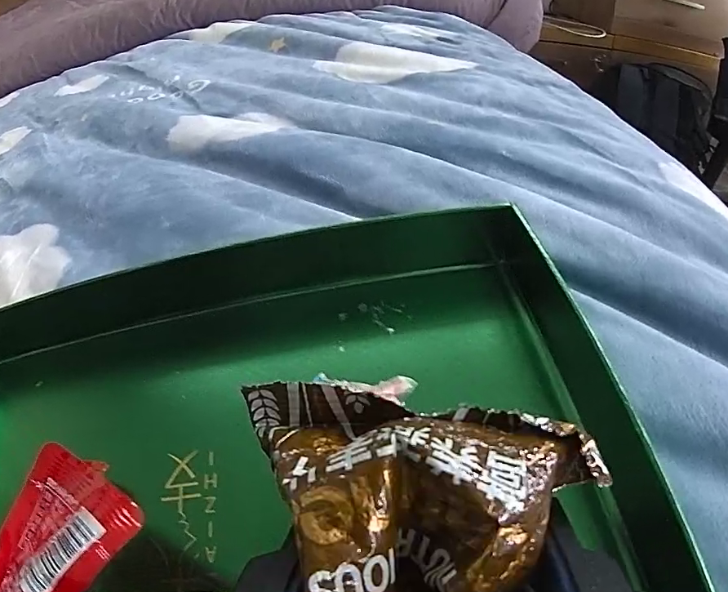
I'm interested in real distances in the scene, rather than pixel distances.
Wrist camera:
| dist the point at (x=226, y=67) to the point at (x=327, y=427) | 59.7 centimetres |
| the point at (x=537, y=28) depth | 96.5 centimetres |
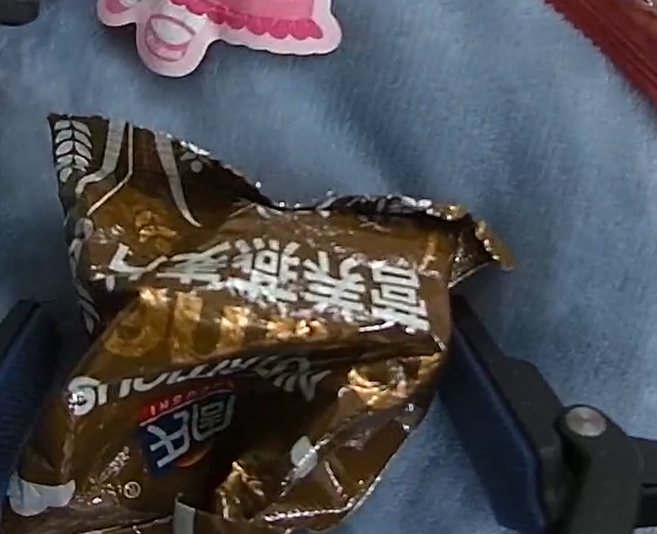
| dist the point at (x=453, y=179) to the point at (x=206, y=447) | 6.6 centimetres |
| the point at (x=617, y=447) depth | 7.3 centimetres |
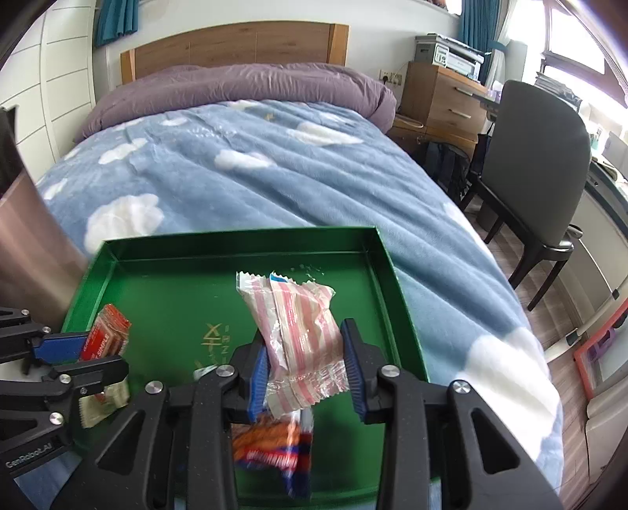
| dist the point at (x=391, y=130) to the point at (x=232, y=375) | 143.6 centimetres |
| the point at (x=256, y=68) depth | 81.5 centimetres |
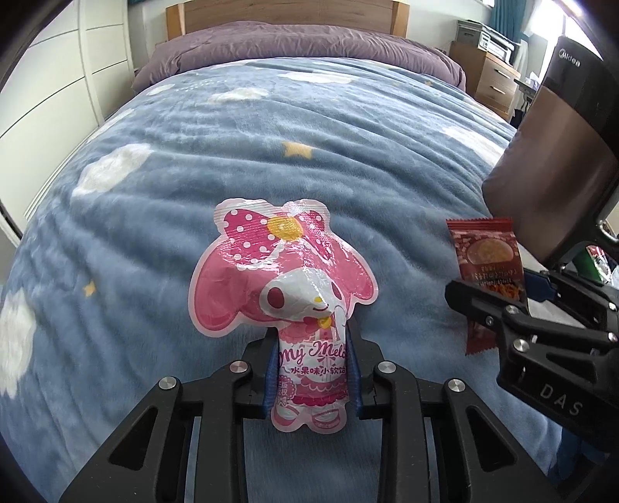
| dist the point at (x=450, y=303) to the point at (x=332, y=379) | 8.0 centimetres |
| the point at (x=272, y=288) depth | 9.5 centimetres |
